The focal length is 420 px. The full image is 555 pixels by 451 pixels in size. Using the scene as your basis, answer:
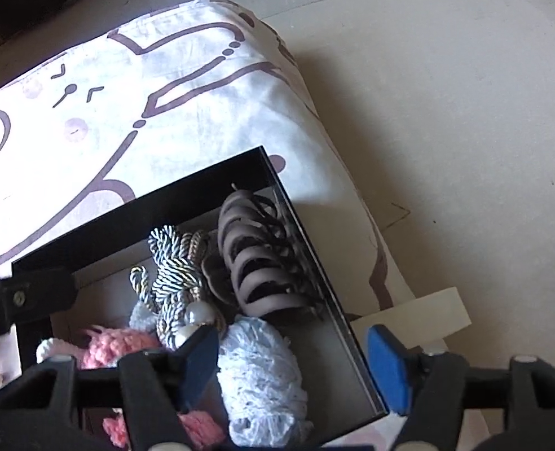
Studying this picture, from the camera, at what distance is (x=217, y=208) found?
0.982 ft

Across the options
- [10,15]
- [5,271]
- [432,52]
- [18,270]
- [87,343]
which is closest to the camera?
[18,270]

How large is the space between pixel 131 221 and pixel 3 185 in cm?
24.5

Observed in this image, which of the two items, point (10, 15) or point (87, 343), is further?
point (10, 15)

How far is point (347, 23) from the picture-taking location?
67.6cm

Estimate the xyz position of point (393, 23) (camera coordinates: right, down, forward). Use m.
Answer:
(0.200, -0.356, 0.659)

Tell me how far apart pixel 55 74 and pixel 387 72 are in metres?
0.478

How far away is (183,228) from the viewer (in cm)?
29.8

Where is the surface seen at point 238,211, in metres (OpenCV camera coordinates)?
(-0.024, -0.008, 0.251)

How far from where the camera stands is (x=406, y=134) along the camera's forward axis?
54.3 cm

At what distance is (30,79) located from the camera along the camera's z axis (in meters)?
0.466

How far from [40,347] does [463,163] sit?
508mm

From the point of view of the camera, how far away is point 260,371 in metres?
0.222

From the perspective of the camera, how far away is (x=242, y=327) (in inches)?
9.49

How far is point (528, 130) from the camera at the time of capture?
0.513 m

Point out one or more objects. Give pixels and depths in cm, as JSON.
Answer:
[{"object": "clip", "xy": [260, 262], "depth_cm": 23.9}, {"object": "pale paper strip", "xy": [423, 306], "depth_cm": 28.5}]

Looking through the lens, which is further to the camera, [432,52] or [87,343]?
[432,52]

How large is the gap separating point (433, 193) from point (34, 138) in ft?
1.590
